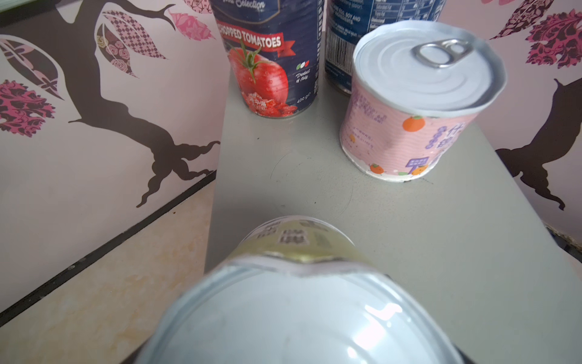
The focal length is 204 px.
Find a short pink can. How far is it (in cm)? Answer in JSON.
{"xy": [419, 103], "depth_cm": 9.7}
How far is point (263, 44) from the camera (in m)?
0.13
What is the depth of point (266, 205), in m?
0.14
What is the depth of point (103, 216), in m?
0.47
